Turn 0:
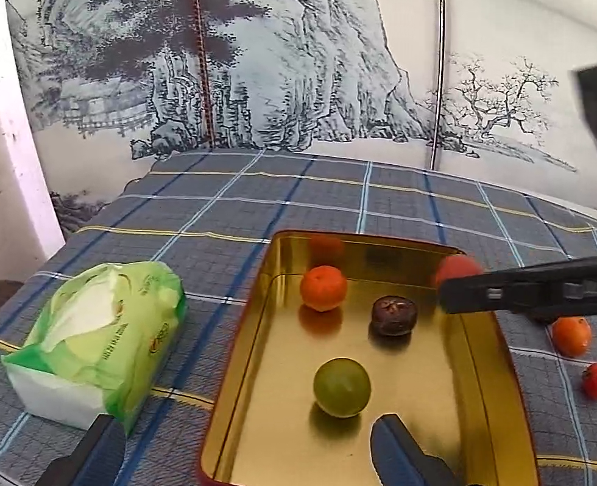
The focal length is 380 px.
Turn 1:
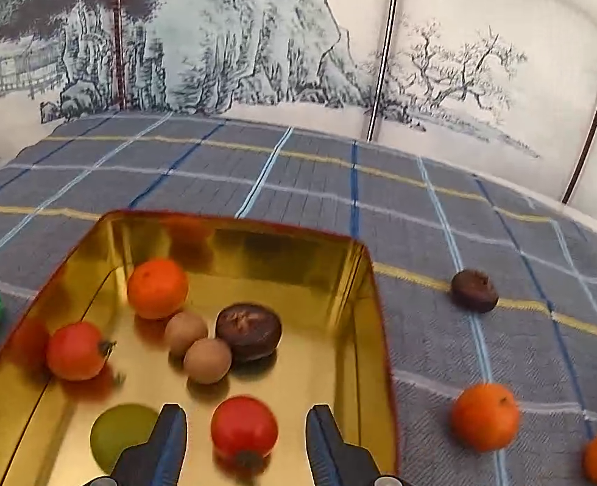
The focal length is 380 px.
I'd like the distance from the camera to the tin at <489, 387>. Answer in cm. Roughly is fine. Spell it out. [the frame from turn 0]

twenty-two centimetres

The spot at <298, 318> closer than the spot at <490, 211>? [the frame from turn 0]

yes

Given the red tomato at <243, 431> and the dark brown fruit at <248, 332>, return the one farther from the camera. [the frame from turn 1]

the dark brown fruit

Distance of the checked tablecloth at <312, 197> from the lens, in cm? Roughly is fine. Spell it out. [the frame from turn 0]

fifty-three centimetres

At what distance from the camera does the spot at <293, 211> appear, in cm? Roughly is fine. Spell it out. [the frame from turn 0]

forty-nine centimetres

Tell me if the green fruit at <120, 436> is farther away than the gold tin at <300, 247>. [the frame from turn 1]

no

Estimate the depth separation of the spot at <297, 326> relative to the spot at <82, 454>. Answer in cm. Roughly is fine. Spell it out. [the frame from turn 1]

ten centimetres

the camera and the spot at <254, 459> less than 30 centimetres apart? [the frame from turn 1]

yes

